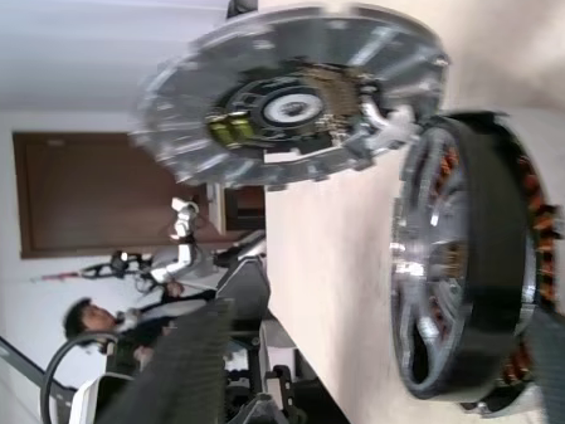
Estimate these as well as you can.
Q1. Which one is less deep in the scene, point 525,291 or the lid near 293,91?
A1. point 525,291

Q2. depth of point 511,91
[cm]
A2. 15.9

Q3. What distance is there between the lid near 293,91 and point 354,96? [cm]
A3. 2.0

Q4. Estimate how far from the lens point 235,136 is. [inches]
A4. 6.5

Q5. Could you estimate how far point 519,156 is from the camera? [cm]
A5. 11.6

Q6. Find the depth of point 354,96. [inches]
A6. 6.1

